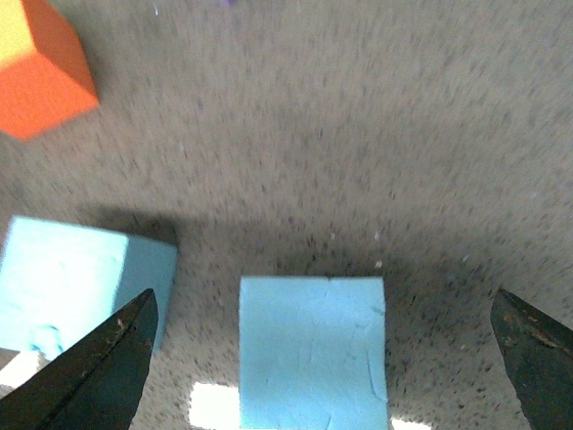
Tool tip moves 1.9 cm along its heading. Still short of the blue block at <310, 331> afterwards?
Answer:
yes
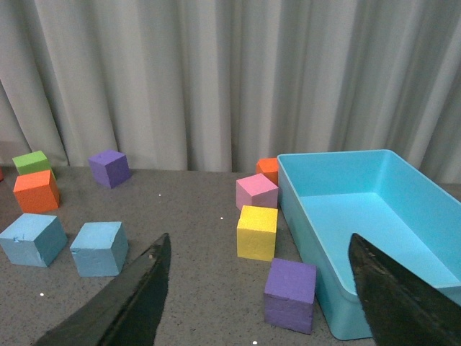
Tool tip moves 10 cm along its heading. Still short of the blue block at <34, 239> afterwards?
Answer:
yes
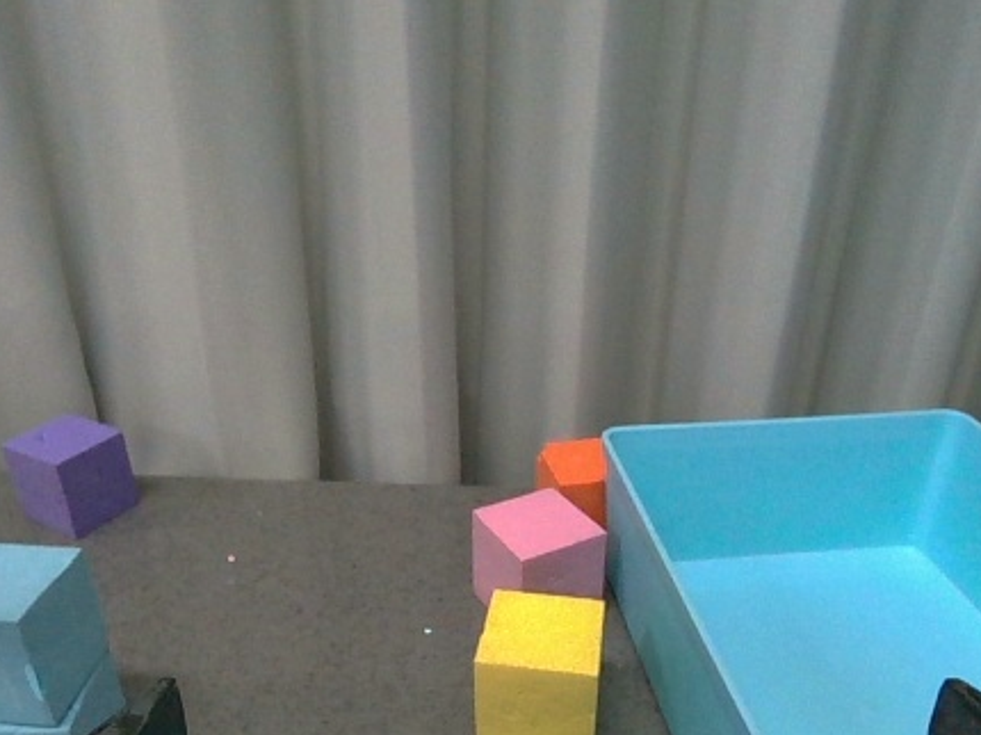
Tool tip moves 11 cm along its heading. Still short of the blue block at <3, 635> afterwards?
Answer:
yes
